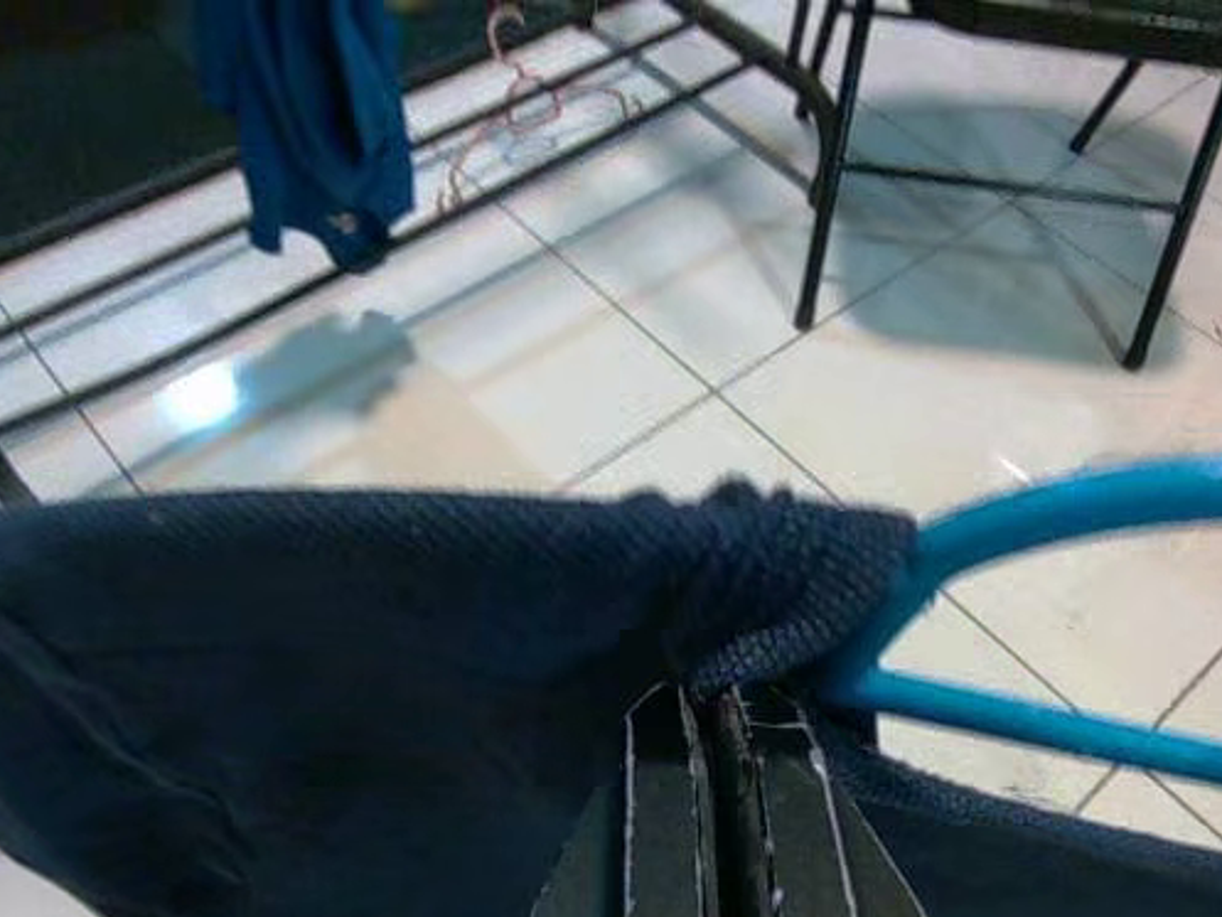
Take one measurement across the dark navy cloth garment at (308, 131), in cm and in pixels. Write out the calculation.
Physical span ≈ 12.5 cm
Edge pixels: (240, 139), (401, 121)
Span in pixels = √((401 - 240)² + (139 - 121)²) = 162 px
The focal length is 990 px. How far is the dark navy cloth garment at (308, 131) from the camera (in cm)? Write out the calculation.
Distance from the camera = focal length × physical span / span in pixels = 990 × 12.5 / 162 = 76.4 cm
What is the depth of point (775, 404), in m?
1.056
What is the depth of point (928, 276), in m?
1.188
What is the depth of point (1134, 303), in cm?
122.0
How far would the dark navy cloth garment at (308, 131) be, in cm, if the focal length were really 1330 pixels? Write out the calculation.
Distance from the camera = focal length × physical span / span in pixels = 1330 × 12.5 / 162 = 102.6 cm
